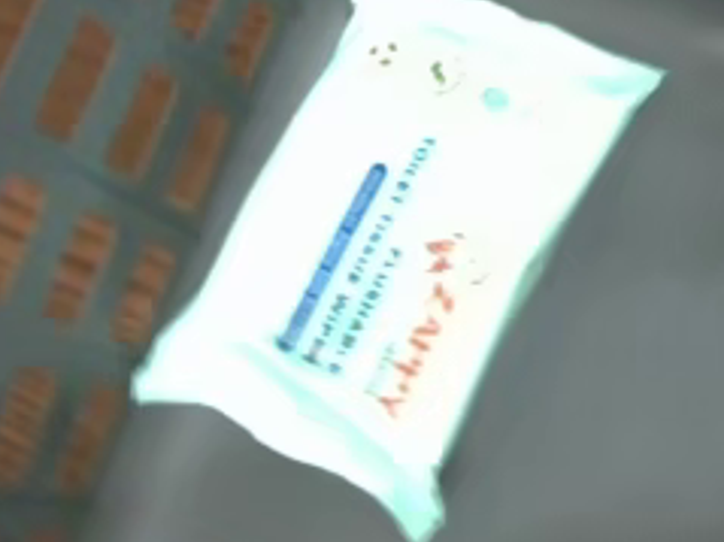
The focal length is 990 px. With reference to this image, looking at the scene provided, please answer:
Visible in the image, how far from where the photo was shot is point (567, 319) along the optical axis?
0.798 feet

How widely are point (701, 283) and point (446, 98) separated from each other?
0.08 metres

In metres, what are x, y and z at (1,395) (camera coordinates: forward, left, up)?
(0.226, 0.075, -0.027)

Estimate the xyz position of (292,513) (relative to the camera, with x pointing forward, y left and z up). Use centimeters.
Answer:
(25.3, 1.6, -6.1)

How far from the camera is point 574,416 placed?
237mm

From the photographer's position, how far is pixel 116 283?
0.25m

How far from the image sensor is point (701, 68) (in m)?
0.25

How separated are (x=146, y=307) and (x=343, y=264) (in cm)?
5.3

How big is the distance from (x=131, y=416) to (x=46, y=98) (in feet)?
0.28

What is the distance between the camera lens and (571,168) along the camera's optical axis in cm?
23.6

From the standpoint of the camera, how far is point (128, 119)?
0.768ft

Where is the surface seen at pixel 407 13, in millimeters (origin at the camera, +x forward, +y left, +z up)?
(262, -13, 68)

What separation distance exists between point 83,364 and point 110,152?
0.164 feet

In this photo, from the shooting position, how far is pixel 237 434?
0.26 meters

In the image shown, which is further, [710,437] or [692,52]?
[692,52]

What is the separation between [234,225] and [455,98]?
6.6 cm

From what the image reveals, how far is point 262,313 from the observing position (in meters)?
0.24

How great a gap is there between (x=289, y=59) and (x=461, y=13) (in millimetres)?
48

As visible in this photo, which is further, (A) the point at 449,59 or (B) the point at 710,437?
(A) the point at 449,59

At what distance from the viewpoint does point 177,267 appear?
262mm
